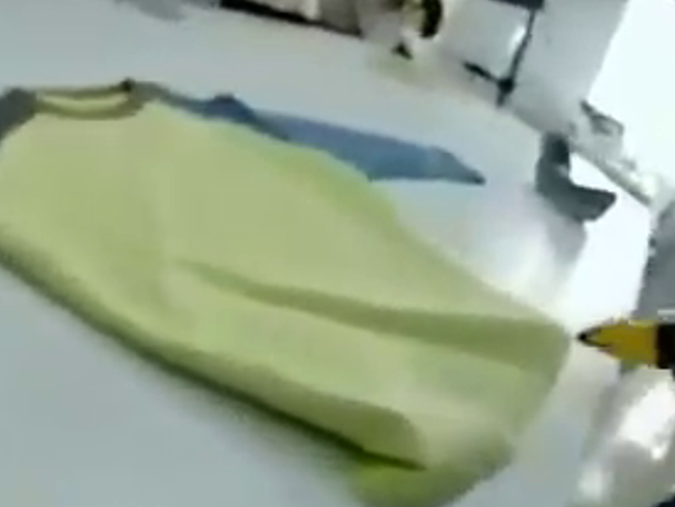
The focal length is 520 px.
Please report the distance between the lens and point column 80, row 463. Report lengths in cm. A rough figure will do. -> 15 centimeters
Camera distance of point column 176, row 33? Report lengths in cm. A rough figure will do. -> 83 centimeters
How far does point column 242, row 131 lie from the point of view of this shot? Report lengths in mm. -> 459 millimeters
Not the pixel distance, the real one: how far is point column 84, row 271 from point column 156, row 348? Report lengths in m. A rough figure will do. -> 0.05 meters
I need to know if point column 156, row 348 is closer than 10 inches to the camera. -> yes
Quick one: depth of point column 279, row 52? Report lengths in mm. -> 979 millimeters
